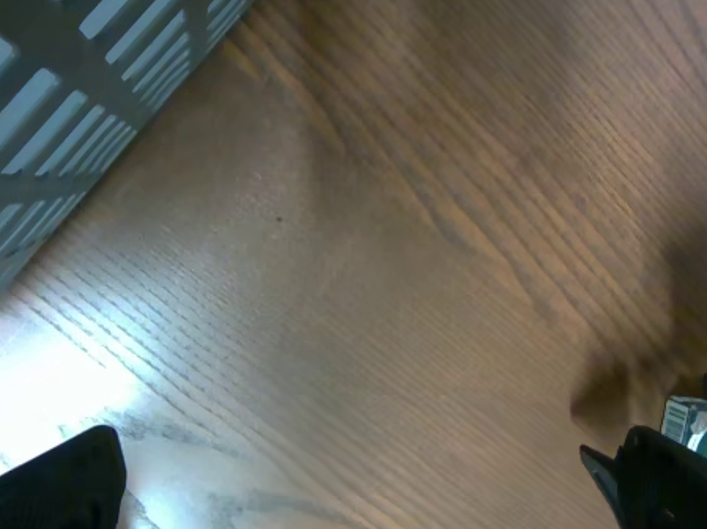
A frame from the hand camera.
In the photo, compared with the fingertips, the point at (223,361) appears higher.
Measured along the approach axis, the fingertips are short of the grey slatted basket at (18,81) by 1.9 in.
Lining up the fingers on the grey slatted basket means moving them 3.0 in to the left and 2.4 in up.
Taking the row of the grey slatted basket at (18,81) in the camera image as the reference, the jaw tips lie below it.
